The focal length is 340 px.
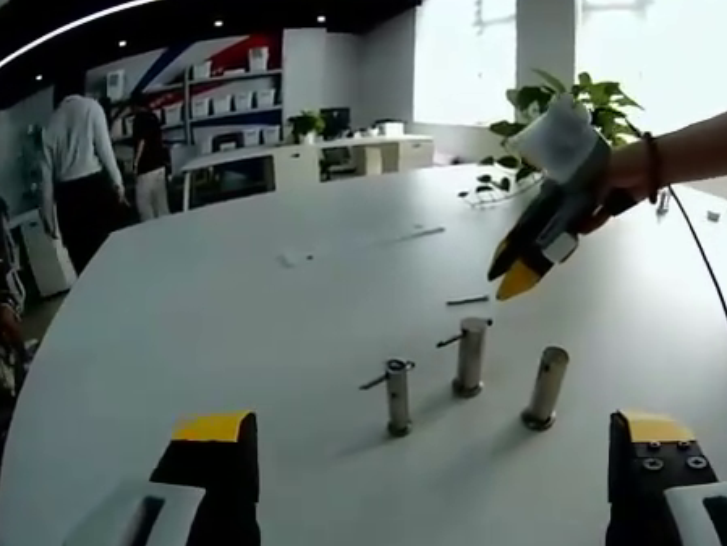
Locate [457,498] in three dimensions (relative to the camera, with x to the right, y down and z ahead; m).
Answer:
(0.051, 0.139, 0.173)

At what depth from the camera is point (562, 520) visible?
139 millimetres

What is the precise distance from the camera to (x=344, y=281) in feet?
1.484

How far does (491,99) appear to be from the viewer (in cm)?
313.9

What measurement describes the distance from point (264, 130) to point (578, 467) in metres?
5.288

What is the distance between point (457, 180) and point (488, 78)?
2.871 meters

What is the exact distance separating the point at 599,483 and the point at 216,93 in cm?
545.7

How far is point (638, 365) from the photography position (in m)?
0.239

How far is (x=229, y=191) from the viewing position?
4009 mm

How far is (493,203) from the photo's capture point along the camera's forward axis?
78.2 centimetres

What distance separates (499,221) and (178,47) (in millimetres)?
5564

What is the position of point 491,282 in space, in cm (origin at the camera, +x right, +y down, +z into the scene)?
(16.3, 1.3, 41.7)

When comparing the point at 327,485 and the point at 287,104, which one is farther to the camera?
the point at 287,104

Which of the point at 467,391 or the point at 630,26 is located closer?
the point at 467,391

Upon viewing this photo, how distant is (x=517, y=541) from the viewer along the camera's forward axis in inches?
5.34

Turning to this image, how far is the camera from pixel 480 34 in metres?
2.982

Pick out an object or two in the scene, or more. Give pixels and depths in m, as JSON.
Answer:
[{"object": "potted plant", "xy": [601, 94], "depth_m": 0.608}]

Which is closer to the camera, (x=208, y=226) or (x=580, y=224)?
(x=580, y=224)
